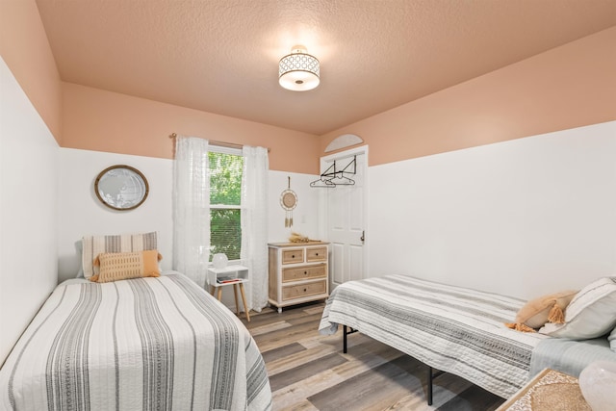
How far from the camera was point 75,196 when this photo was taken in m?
2.94

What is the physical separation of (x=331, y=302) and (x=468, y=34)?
240 centimetres

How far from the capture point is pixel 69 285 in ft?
8.09

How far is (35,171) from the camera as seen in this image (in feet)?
6.15

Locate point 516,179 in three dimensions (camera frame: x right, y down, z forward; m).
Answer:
(1.74, -0.22, 2.50)

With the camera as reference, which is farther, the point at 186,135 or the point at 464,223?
the point at 186,135

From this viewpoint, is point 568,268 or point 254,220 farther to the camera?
point 254,220

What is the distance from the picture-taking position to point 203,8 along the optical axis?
6.13ft

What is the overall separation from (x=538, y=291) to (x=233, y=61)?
10.1ft

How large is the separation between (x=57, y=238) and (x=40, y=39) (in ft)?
5.56

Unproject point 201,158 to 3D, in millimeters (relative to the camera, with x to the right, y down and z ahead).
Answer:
(-1273, -565, 3594)

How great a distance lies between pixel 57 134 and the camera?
2703mm

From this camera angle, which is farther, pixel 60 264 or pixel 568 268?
pixel 60 264

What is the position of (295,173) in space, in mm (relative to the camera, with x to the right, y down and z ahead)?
(-181, -477, 4512)

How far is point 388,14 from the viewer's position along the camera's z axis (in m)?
1.92

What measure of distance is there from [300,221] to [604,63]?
11.5 feet

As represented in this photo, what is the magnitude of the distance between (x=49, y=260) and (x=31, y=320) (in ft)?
2.50

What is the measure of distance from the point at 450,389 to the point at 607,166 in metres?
1.89

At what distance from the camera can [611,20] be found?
1985 mm

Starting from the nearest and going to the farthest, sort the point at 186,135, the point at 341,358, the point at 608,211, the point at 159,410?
the point at 159,410
the point at 608,211
the point at 341,358
the point at 186,135

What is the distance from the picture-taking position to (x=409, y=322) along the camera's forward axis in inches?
84.6

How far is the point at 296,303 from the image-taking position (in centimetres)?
404

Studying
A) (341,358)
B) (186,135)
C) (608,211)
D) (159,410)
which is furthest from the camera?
(186,135)
